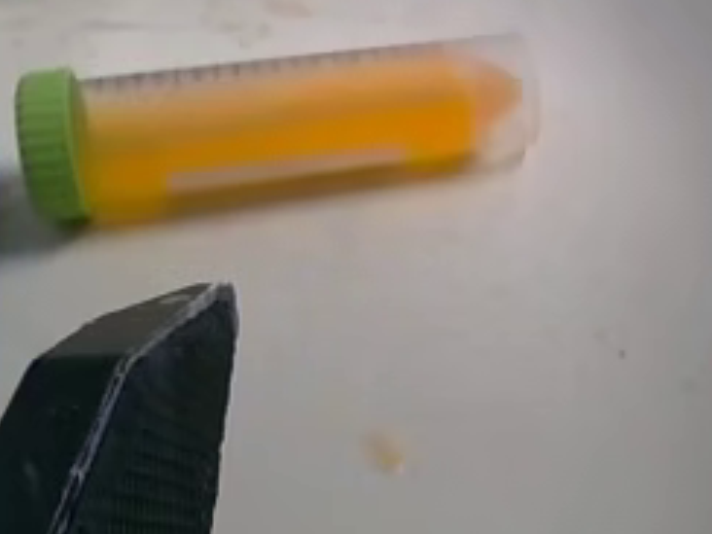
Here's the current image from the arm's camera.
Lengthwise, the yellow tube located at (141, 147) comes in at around 0.12 metres.
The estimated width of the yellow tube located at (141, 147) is 0.03 metres.
